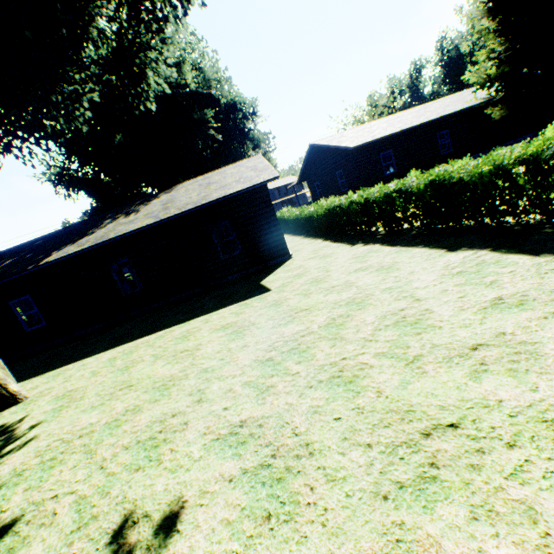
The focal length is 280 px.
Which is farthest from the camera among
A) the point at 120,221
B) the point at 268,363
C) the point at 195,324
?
the point at 120,221

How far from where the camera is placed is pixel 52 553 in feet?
8.67

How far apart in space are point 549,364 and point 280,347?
3492 mm

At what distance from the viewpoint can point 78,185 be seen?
3138cm

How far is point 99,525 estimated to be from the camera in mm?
2762

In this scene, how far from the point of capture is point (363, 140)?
1895cm

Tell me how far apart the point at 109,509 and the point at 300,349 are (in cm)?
304

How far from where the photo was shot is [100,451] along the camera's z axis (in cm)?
392

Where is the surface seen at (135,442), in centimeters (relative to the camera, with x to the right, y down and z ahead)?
(-196, 229, 383)

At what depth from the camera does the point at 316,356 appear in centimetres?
430

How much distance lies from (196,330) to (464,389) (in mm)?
6456

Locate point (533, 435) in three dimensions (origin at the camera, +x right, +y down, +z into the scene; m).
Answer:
(1.98, 1.23, 2.14)

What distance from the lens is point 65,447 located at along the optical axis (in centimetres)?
434

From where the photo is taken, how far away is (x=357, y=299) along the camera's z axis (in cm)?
581

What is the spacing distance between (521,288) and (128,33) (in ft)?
41.7

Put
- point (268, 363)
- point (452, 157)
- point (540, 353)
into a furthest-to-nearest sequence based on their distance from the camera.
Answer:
point (452, 157)
point (268, 363)
point (540, 353)

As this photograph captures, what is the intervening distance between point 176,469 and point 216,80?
110 ft

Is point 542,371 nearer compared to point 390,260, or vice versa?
point 542,371

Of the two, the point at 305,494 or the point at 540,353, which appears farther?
the point at 540,353

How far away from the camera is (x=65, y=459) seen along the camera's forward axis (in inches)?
159

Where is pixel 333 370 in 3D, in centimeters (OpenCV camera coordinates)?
(78, 129, 379)

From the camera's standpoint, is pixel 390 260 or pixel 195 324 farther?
pixel 195 324

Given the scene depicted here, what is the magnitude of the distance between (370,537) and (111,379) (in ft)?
21.1
